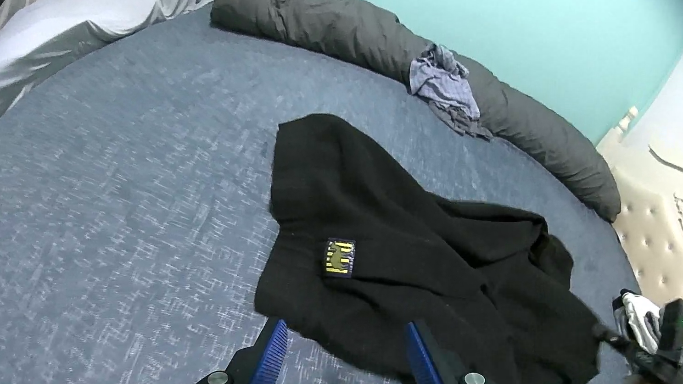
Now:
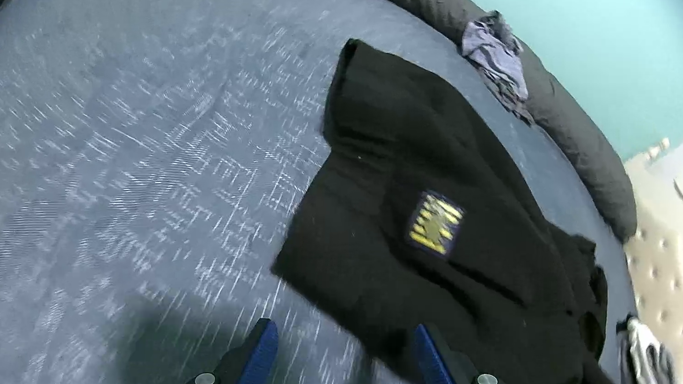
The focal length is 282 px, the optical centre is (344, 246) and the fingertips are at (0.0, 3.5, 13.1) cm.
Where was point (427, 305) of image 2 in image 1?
[357, 317]
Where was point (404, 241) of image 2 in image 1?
[325, 275]
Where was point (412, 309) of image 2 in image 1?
[350, 324]
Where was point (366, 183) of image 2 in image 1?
[300, 249]
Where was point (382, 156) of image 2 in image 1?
[304, 227]
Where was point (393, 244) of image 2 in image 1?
[323, 280]
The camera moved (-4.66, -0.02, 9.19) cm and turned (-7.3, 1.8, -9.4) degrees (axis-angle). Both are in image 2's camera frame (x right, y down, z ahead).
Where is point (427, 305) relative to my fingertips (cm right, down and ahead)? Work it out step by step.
Same point in image 1: (357, 317)
Lens distortion: small
With the camera's turn undone = (357, 317) rotated by (7.3, -1.8, 9.4) degrees = (339, 280)
Shift in x = 339 − 427 = -88 px
Pixels from centre = 339 − 344 = -5 px
Depth = (focal length × move right − pixels from centre × move ahead) ÷ shift = (282 × (-4.66) − (-5) × 9.19) ÷ (-88) = (-1314.12 − (-45.95)) ÷ (-88) = -1268.17 ÷ (-88) = 14.4 cm
Right of the camera ≈ 4.4 cm
Down from the camera ≈ 3.1 cm
From the fingertips = (right, down, depth) − fingertips = (4.4, 3.1, 14.4) − (0.0, 3.5, 13.1) = (4.4, -0.4, 1.3) cm
Would the fingertips close on that exact spot? maybe
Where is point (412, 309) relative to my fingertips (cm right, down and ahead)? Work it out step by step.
Same point in image 1: (350, 324)
Lens distortion: small
With the camera's turn undone = (350, 324) rotated by (7.3, -1.8, 9.4) degrees = (332, 286)
Shift in x = 332 − 412 = -80 px
Pixels from centre = 332 − 344 = -12 px
Depth = (focal length × move right − pixels from centre × move ahead) ÷ shift = (282 × (-4.66) − (-12) × 9.19) ÷ (-80) = (-1314.12 − (-110.28)) ÷ (-80) = -1203.84 ÷ (-80) = 15.0 cm
Right of the camera ≈ 3.8 cm
Down from the camera ≈ 3.5 cm
From the fingertips = (right, down, depth) − fingertips = (3.8, 3.5, 15.0) − (0.0, 3.5, 13.1) = (3.8, 0.0, 1.9) cm
Would the fingertips close on that exact spot? no
